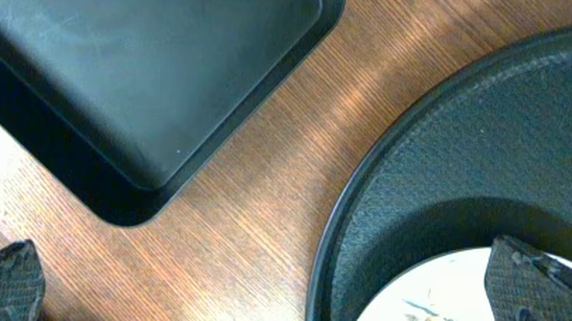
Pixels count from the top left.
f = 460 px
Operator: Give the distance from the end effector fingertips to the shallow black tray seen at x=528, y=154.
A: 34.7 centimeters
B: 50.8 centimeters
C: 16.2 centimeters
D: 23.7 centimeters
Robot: D
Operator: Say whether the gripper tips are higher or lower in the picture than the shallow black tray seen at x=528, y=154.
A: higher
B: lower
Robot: B
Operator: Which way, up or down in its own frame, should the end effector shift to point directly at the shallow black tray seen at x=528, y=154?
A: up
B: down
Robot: B
